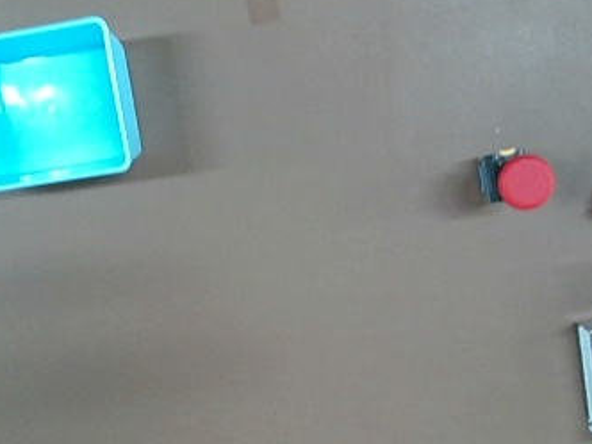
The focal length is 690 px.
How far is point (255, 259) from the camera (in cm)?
57.1
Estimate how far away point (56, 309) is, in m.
0.583
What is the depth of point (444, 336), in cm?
57.5
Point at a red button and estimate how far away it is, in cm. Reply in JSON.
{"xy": [525, 175], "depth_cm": 47.5}
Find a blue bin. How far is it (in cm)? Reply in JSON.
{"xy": [31, 107], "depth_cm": 56.2}
